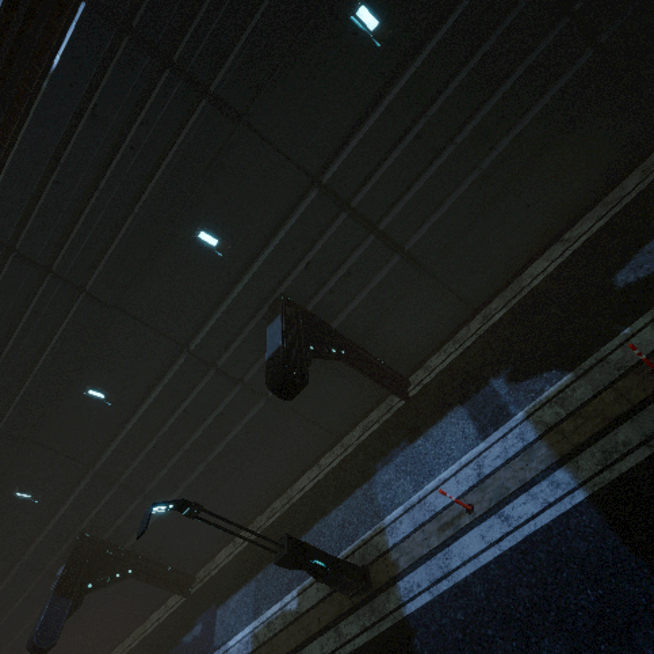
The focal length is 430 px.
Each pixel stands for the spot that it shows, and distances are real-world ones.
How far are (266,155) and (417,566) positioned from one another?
993 cm

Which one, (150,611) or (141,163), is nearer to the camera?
(141,163)

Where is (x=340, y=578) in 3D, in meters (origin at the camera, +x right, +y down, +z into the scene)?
(0.26, 5.73, 10.16)

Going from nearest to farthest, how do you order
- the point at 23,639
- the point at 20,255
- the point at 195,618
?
the point at 20,255, the point at 195,618, the point at 23,639

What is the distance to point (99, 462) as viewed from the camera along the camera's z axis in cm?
1411

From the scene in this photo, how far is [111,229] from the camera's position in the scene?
10.3 m

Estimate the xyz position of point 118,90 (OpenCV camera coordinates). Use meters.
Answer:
(-4.51, -5.10, 8.84)

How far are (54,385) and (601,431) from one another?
44.8 feet

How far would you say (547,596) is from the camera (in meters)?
7.62

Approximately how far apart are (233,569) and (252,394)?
702cm

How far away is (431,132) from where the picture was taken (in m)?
10.0

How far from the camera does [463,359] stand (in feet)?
40.0

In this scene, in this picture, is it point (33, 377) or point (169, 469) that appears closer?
point (33, 377)

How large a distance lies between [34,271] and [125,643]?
702 inches

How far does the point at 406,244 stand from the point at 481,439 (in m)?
5.08

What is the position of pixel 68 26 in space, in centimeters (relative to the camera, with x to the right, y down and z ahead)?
(-545, -632, 851)

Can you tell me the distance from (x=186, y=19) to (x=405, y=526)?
480 inches

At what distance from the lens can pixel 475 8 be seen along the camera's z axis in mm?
8913

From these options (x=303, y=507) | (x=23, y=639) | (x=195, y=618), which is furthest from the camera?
(x=23, y=639)

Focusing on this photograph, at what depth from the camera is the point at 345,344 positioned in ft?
40.4

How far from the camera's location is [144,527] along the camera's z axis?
25.3ft

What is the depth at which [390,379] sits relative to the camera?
13.1 meters
